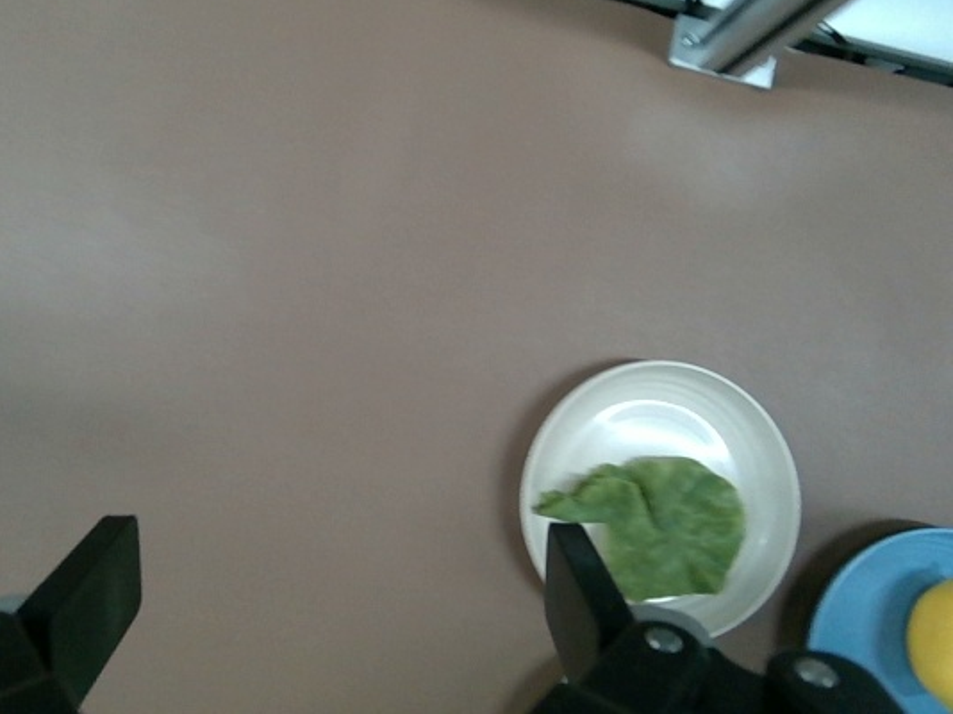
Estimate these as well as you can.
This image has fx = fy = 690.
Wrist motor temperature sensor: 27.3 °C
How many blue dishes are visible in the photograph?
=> One blue dish.
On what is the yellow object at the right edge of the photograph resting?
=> The yellow object is resting in a blue dish.
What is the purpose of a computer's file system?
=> A file system organises how data is stored, named and retrieved on a storage device.
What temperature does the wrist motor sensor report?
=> 27.3 °C
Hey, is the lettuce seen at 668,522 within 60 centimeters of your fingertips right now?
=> Yep
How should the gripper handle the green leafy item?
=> It should grasp the item gently by an edge, using light force to avoid tearing or crushing it.
